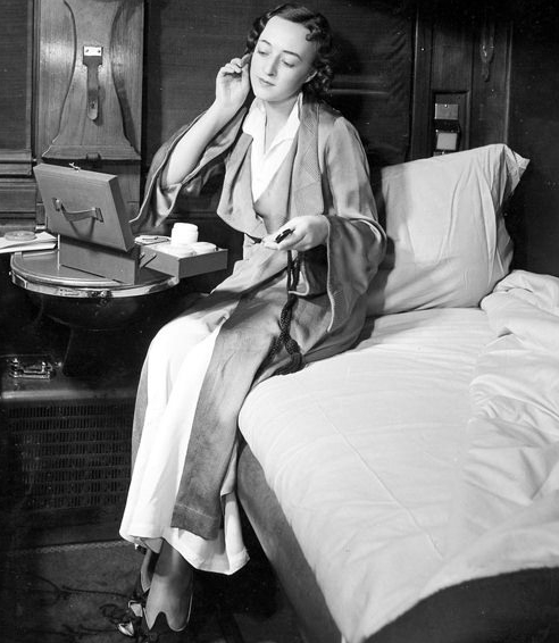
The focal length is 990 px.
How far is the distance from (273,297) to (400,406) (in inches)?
18.2

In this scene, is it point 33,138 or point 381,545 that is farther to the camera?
point 33,138

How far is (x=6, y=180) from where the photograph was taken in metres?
2.48

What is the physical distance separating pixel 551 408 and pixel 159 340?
2.74 ft

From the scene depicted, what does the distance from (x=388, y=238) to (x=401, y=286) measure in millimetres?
129

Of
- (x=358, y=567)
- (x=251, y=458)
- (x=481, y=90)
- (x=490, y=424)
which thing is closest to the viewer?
(x=358, y=567)

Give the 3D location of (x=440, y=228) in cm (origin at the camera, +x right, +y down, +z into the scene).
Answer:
(39, -23, 241)

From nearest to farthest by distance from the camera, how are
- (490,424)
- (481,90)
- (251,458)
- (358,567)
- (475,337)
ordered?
(358,567) → (490,424) → (251,458) → (475,337) → (481,90)

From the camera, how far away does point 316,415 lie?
5.81 feet

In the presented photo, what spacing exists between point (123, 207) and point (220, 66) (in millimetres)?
771

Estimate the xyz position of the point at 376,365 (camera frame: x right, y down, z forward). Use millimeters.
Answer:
(199, 90, 2021)

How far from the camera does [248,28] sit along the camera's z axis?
257 cm

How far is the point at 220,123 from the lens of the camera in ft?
7.53

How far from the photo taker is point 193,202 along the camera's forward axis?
260 centimetres

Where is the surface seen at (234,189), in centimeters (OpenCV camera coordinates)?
(-10, -31, 227)

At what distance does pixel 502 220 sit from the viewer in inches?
96.4

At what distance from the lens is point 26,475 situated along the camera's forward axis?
2344 mm

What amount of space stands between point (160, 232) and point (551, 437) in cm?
122

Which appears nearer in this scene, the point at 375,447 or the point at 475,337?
the point at 375,447

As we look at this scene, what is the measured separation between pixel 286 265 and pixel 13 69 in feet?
2.76

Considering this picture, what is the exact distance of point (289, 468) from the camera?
1.65 metres

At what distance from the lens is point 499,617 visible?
3.43ft

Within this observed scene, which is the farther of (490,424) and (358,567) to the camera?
(490,424)
